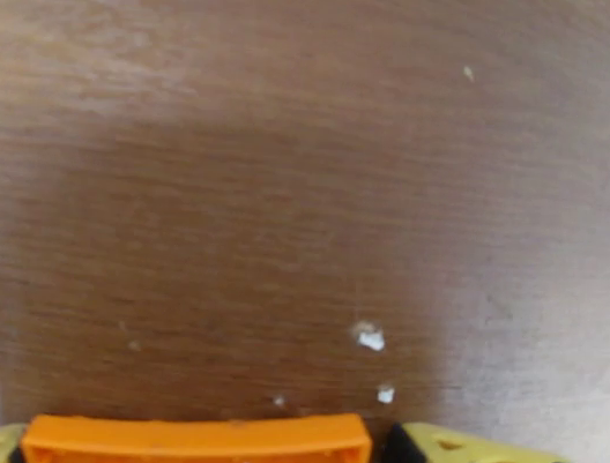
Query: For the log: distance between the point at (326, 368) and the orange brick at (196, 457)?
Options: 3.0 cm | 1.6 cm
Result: 3.0 cm
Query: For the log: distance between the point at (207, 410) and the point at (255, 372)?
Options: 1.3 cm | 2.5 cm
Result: 1.3 cm
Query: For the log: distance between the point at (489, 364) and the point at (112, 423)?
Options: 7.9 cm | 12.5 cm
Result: 7.9 cm
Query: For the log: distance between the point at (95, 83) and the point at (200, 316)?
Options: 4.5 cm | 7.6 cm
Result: 4.5 cm
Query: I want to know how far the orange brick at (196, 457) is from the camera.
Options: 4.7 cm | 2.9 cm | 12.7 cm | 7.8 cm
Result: 7.8 cm
